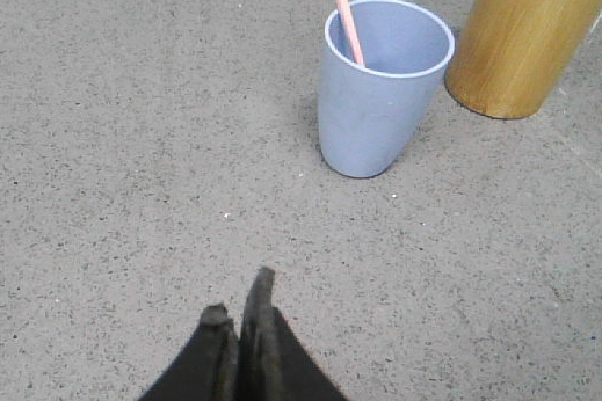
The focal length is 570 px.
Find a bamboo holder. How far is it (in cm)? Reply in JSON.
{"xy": [531, 16], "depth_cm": 38.9}
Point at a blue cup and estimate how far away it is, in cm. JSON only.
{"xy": [371, 107], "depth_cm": 34.5}
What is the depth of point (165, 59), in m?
0.49
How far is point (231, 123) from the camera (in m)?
0.45
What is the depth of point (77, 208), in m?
0.39
